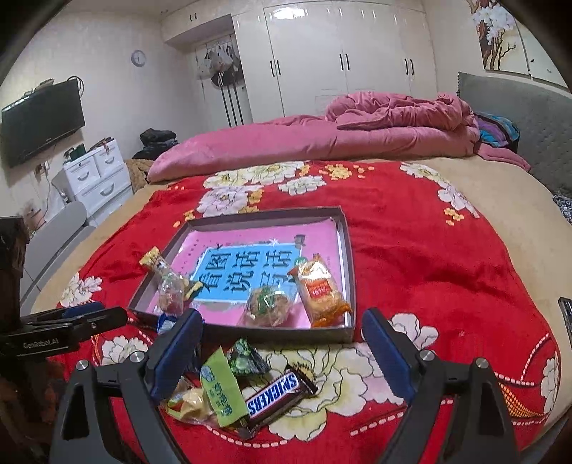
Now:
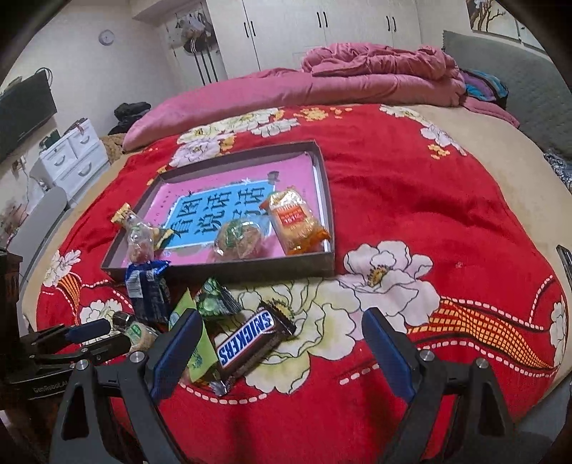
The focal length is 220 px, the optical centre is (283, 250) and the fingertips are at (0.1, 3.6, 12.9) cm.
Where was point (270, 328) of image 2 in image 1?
[295, 388]
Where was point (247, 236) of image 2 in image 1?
[278, 305]
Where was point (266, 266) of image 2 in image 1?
[295, 335]
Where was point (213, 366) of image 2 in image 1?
[243, 417]
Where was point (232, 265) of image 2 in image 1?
[263, 330]
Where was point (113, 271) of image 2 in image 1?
[141, 313]
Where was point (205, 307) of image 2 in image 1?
[237, 365]
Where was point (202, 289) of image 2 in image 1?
[234, 348]
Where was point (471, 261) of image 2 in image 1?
[473, 329]
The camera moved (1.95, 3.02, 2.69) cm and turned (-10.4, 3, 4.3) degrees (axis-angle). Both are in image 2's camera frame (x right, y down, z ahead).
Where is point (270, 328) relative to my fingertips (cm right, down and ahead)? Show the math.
Same point in image 1: (295, 388)
Lens distortion: too large to triangulate
Depth ≈ 16.1 cm
Right of the camera ≈ -1.0 cm
Down from the camera ≈ 6.1 cm
Offset = (right, down, depth) − fingertips = (-1.0, 6.1, 16.1) − (0.1, 3.6, 12.9) = (-1.1, 2.5, 3.2) cm
Between the fingers? no
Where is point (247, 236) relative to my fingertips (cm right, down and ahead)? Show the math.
Same point in image 1: (278, 305)
Lens distortion: small
Corrected for the turn = (278, 305) rotated by (10.4, -3, -4.3) degrees = (269, 265)
Parallax in y = 265 − 236 = 29 px
Pixels from centre = 265 − 250 = 15 px
Depth = (focal length × move down − pixels from centre × move ahead) ÷ parallax = (220 × 3.02 − 15 × 2.69) ÷ 29 = (664.4 − 40.35) ÷ 29 = 624.05 ÷ 29 = 21.5 cm
Right of the camera = (x − centre x) × depth ÷ focal length = (247 − 283) × 21.5 ÷ 220 = -3.5 cm
Down from the camera = (y − centre y) × depth ÷ focal length = (236 − 250) × 21.5 ÷ 220 = -1.4 cm
Offset = (right, down, depth) − fingertips = (-3.5, -1.4, 21.5) − (0.1, 3.6, 12.9) = (-3.6, -5.0, 8.6) cm
Between the fingers? no
